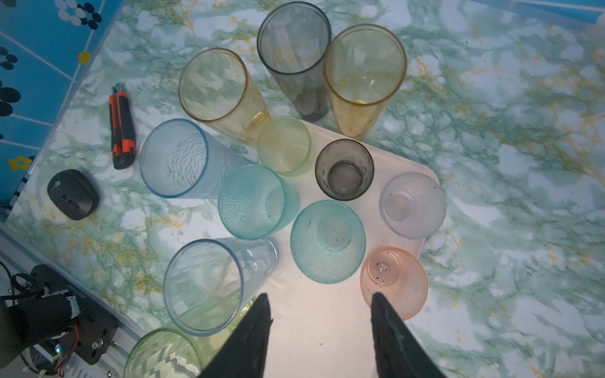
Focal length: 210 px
With x increasing rightward in the image, would sorting the list [the black computer mouse, the teal tumbler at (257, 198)] by ascending x leave it unchanged?
a. no
b. yes
b
Suppose the image is rotated so its left edge becomes the top edge. Would the black computer mouse be below or above the teal tumbler?
a. above
b. below
a
Leaving out the nearer of the teal tumbler and the black computer mouse to the camera, is the teal tumbler the one left?
a. yes
b. no
b
If the camera may only move in a straight line, which of the black computer mouse or the teal tumbler is the longer trip to bump?
a. the black computer mouse
b. the teal tumbler
a
